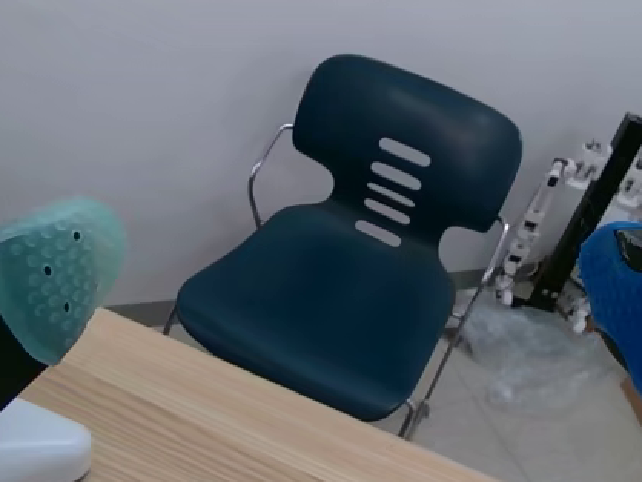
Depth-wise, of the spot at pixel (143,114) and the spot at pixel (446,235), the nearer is the spot at pixel (143,114).
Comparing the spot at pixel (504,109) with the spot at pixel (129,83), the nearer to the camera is the spot at pixel (129,83).
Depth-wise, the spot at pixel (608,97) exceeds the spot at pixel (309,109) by 0.42 metres.
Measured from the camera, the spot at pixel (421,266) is 1.28 metres away.
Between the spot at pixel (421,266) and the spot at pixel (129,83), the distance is 0.68 metres.
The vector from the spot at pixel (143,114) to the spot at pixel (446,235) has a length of 0.92 metres.
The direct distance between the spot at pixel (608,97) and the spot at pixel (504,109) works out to 0.36 metres.
